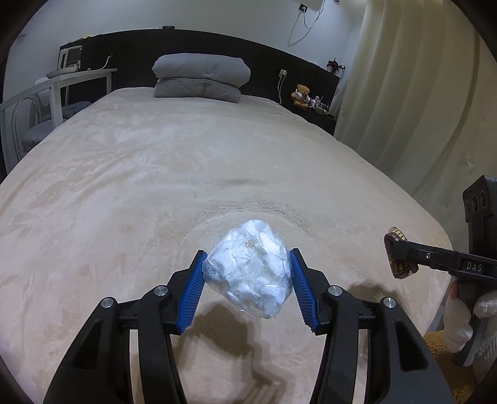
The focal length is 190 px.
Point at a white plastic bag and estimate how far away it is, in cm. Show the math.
Pixel: (247, 267)
Endpoints: (220, 240), (289, 295)
Size in the image = sqrt((289 - 220)^2 + (295 - 240)^2) = 88 px
Physical size: about 5.0 cm
Depth = focal length * physical size / size in the image = 190 * 5.0 / 88 = 10.8 cm
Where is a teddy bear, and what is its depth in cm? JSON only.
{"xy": [301, 97], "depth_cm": 173.0}
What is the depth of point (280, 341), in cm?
16.0
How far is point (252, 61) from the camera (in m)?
1.432
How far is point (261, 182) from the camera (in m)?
0.386
